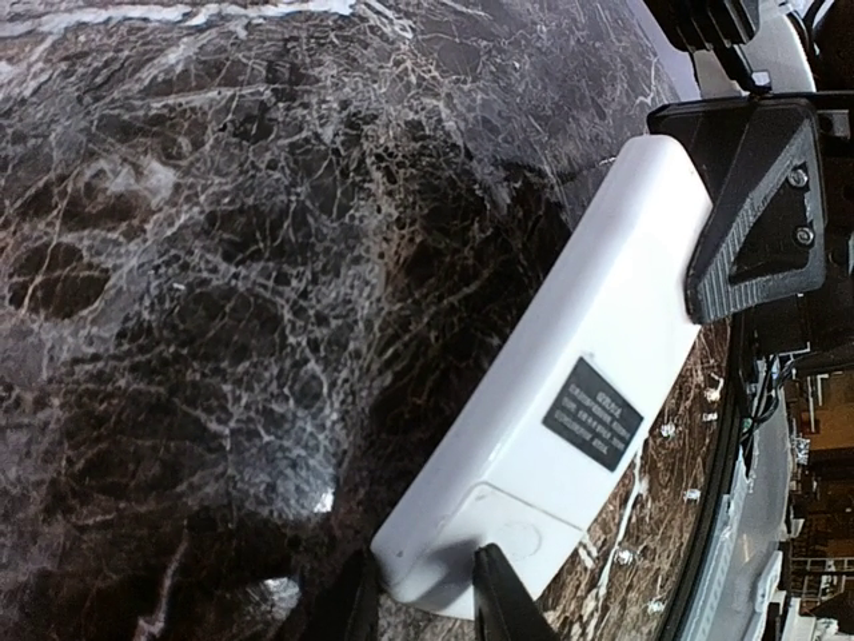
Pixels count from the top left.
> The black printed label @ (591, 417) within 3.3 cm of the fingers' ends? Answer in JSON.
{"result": false}
